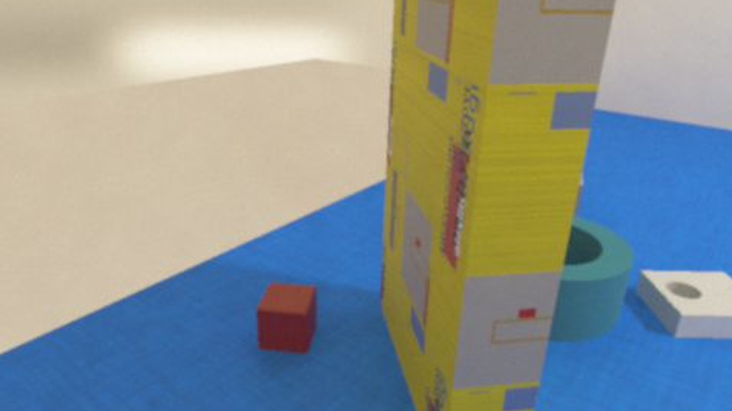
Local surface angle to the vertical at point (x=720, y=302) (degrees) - 90 deg
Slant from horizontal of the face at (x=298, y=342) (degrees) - 90 deg
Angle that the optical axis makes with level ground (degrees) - 23 deg
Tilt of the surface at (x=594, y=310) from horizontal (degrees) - 90 deg
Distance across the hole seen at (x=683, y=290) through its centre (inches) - 0.9 inches
